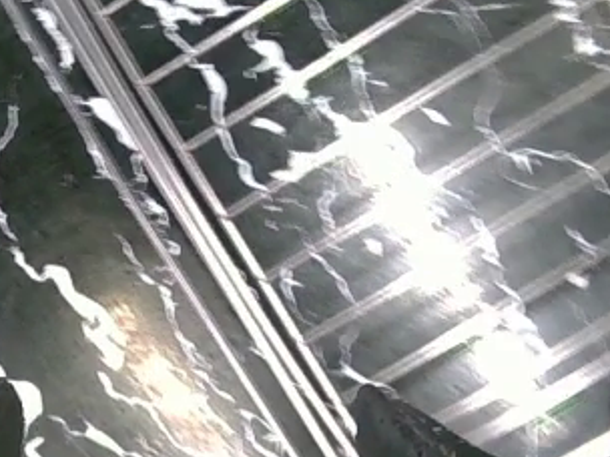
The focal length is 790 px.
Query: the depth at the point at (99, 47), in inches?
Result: It's roughly 13 inches from the lens.
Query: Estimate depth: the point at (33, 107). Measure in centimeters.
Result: Somewhere near 32 centimeters.
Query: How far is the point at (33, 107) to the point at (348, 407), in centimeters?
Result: Approximately 19 centimeters.
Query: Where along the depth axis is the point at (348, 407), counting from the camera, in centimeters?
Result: Around 35 centimeters.
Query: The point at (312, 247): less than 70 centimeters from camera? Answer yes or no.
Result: Yes
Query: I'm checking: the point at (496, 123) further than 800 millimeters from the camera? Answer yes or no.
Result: No
